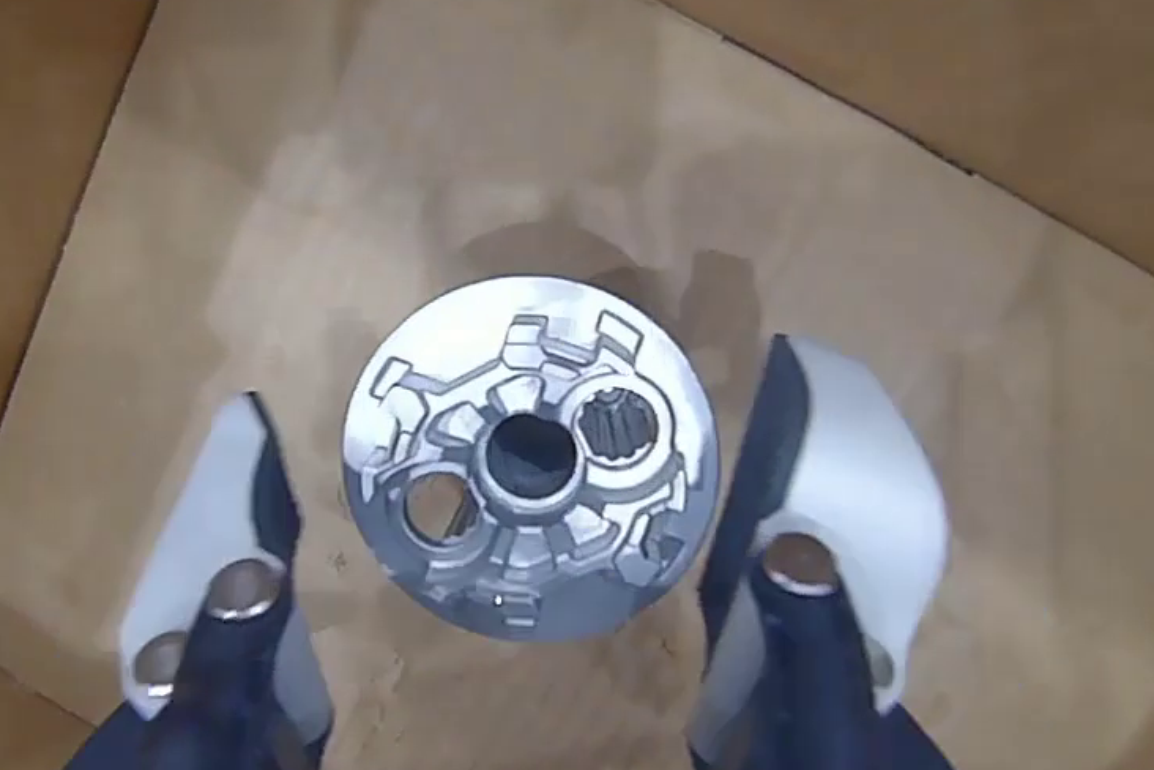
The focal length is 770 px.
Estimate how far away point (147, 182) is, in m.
0.170
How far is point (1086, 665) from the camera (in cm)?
16.2
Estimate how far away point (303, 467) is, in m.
0.177
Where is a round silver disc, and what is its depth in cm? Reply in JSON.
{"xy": [527, 534], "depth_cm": 11.9}
